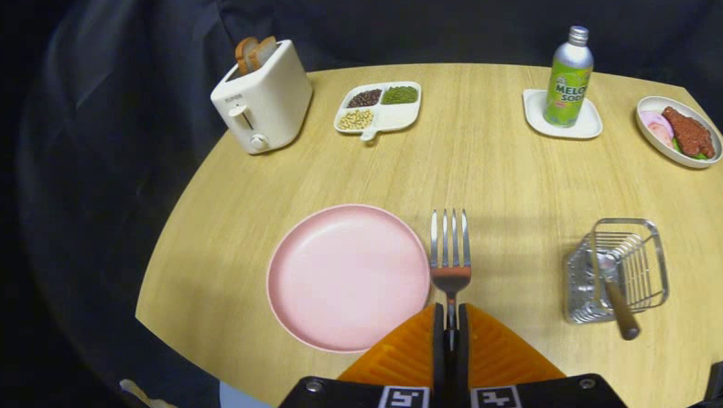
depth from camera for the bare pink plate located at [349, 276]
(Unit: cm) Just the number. 34.4
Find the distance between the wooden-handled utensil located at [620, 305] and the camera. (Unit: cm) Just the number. 13.5
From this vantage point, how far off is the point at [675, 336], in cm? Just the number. 15.5
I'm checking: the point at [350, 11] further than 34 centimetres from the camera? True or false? True.
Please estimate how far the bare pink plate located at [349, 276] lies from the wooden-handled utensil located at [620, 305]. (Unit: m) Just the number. 0.278
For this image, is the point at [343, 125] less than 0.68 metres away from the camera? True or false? True.
